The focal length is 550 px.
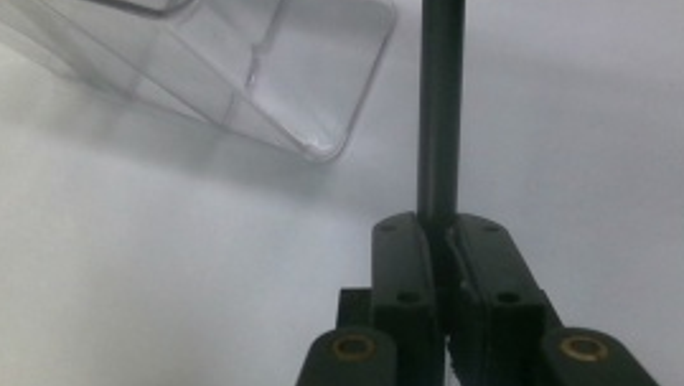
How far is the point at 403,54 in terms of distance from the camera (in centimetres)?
17.8

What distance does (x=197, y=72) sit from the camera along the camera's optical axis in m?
0.12

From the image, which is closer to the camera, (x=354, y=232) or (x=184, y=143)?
(x=354, y=232)

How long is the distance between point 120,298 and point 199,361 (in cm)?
3.6

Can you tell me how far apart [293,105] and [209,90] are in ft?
0.07

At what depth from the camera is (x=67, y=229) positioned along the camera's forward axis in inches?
7.87

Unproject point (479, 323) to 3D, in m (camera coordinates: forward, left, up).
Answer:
(0.072, -0.019, -0.018)

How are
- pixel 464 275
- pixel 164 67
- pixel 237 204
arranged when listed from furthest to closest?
1. pixel 237 204
2. pixel 164 67
3. pixel 464 275

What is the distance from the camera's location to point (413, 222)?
9.7 centimetres

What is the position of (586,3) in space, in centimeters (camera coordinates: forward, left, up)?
(16.4, -7.4, 5.7)

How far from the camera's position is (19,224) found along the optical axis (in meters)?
0.21

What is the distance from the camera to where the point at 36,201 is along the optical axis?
207 millimetres

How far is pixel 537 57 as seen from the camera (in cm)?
16.4

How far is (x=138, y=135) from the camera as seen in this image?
0.20 metres

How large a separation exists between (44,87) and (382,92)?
13.1 cm

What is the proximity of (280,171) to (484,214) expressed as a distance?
66 millimetres

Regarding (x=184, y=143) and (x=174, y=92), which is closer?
(x=174, y=92)

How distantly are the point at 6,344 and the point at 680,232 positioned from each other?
0.22m

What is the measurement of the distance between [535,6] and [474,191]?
0.06m

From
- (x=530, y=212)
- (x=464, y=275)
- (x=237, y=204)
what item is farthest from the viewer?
(x=237, y=204)

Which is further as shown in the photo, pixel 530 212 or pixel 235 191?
pixel 235 191

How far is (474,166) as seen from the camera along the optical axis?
6.37 inches

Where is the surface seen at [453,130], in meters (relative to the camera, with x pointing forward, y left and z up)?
(0.092, -0.019, 0.010)
